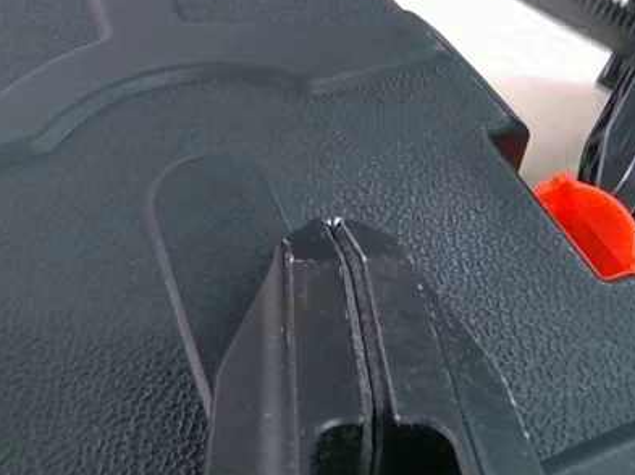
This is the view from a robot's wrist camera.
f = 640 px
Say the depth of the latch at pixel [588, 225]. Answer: 15.5 cm
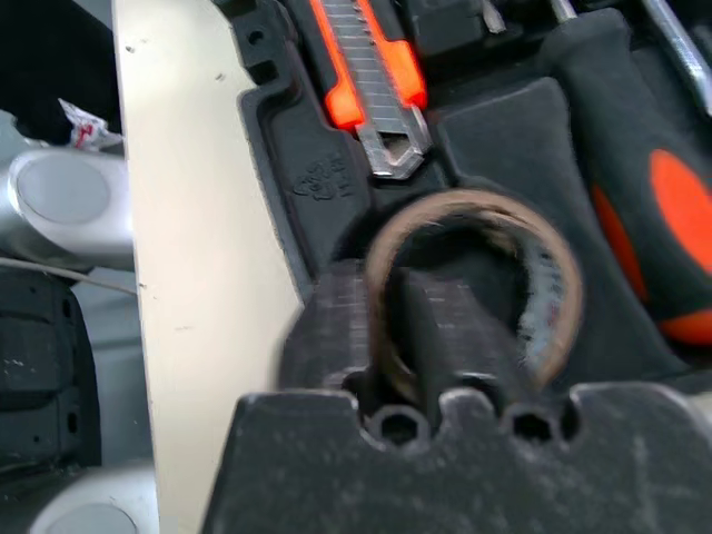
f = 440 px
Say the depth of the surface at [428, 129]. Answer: 12.4 cm
